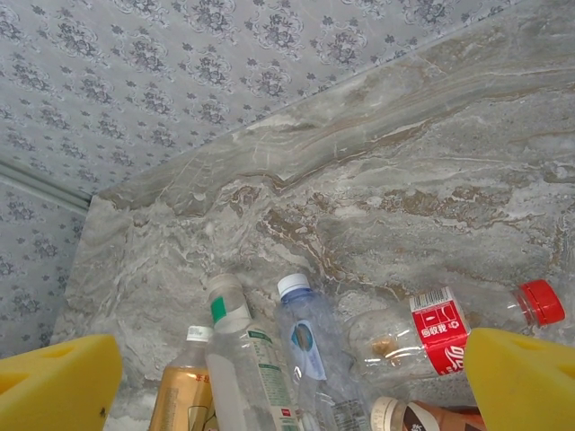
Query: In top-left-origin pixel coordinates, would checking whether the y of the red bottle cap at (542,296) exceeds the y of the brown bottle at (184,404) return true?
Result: no
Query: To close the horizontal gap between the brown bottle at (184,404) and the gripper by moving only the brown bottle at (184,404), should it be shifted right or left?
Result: right
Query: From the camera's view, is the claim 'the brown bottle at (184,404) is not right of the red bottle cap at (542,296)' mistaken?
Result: no
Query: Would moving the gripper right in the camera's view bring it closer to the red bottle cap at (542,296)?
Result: yes
